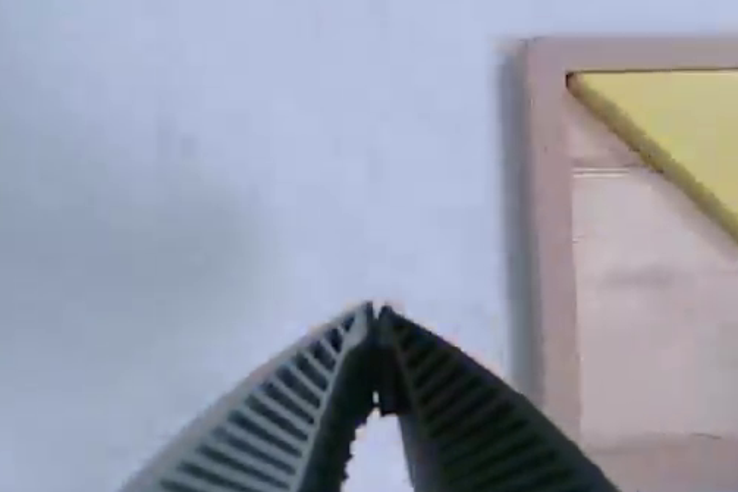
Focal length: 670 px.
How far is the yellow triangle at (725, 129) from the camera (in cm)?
17.1
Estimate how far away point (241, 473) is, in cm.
9.0
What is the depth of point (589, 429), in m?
0.172
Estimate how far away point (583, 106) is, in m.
0.173
